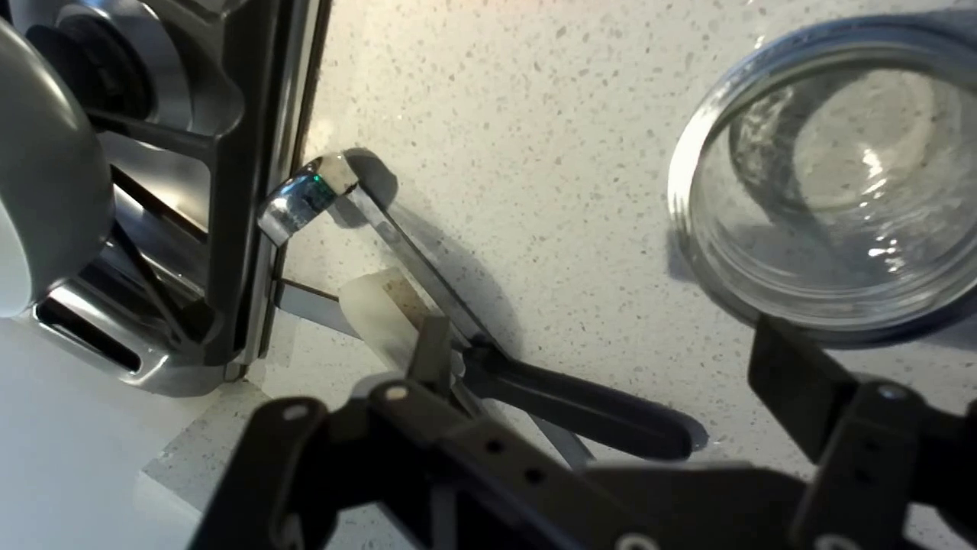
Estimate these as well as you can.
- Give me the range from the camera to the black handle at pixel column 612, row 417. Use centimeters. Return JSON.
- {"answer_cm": 30.1}
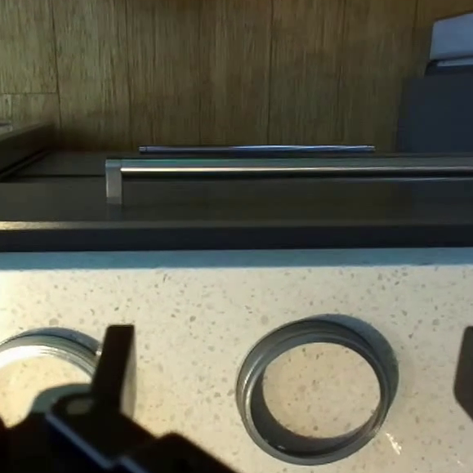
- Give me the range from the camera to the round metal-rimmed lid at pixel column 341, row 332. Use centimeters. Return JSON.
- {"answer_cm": 34.1}
